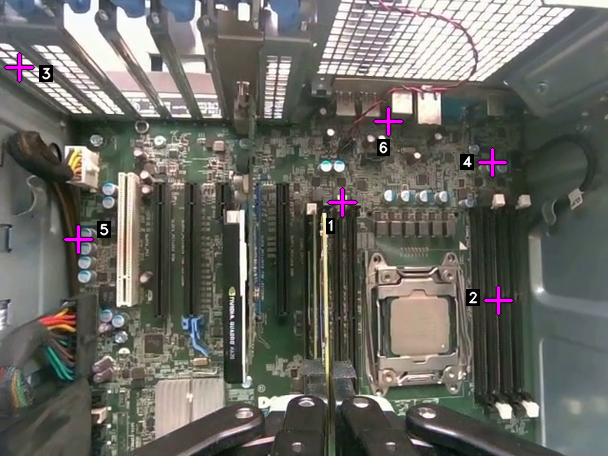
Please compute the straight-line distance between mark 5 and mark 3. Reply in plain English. About 107 millimeters apart.
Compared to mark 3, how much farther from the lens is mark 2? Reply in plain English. by 98 millimeters
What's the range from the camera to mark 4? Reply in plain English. It's roughly 281 millimeters from the lens.
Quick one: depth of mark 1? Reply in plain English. The camera is 251 millimeters from mark 1.
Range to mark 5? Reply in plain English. The depth is 246 millimeters.
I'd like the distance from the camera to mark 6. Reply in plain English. Around 262 millimeters.
